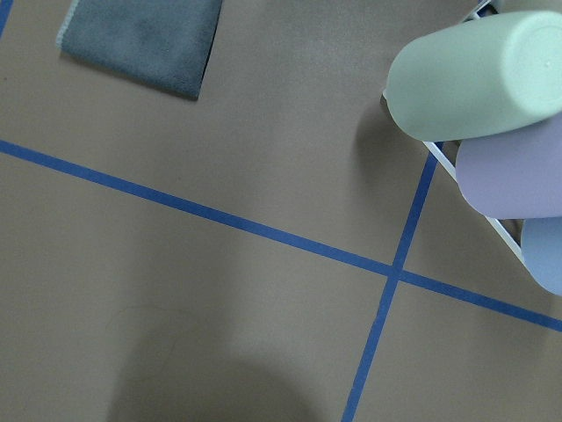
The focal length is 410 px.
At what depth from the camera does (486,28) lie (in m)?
0.217

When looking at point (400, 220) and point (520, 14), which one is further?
point (400, 220)

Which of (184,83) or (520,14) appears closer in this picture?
(520,14)

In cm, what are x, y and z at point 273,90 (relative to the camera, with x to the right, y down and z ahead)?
(-0.8, -10.5, 35.7)

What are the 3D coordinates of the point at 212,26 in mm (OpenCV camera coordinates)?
(-59, -156, 346)

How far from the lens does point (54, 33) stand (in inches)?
13.82

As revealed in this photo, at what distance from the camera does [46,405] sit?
35.4 centimetres

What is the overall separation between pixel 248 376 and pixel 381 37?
1.057 feet

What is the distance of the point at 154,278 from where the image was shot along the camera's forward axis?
13.99 inches

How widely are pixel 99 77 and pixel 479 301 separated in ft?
1.275

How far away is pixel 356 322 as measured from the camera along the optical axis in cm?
36.1

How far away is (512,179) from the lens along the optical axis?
0.254m

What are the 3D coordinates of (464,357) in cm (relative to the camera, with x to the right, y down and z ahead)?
(16.3, 13.2, 36.4)

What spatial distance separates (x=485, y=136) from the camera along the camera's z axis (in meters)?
0.271

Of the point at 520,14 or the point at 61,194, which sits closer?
the point at 520,14

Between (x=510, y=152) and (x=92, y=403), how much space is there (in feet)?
1.259

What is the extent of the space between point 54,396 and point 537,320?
43.5 centimetres

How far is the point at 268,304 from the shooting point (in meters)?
0.359

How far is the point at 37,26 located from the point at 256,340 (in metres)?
0.334

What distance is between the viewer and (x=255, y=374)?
359 millimetres

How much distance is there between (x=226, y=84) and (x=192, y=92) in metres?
0.031
